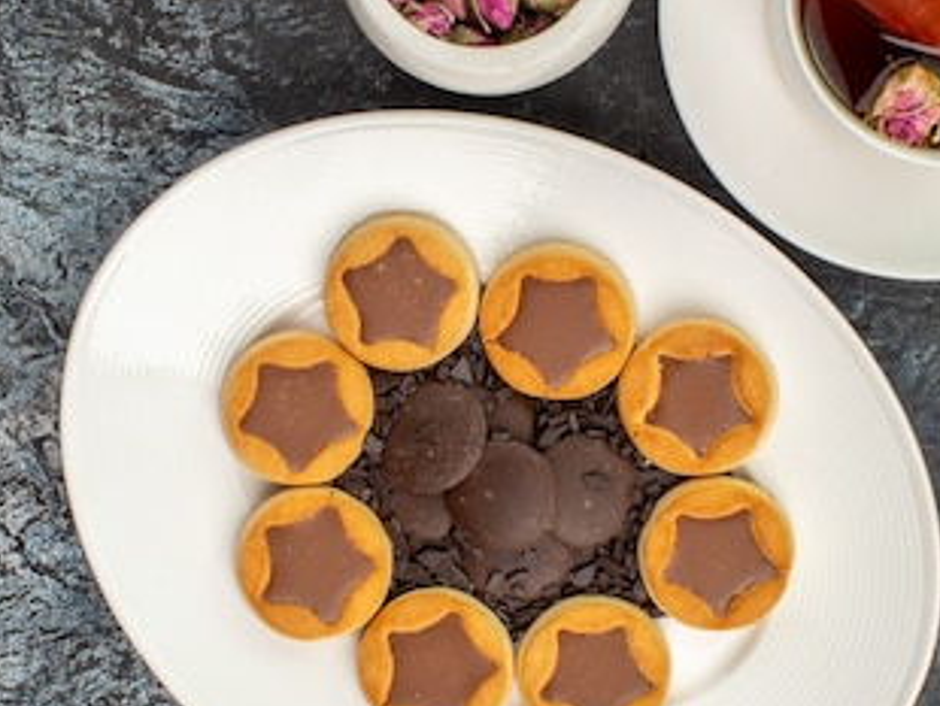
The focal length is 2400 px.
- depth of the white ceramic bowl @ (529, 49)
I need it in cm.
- Maybe 67.2 cm.
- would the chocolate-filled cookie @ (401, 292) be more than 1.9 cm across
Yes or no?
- Yes
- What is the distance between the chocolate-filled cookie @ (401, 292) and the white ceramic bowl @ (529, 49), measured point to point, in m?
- About 0.081 m.
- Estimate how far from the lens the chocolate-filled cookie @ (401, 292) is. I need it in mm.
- It's 698 mm away.
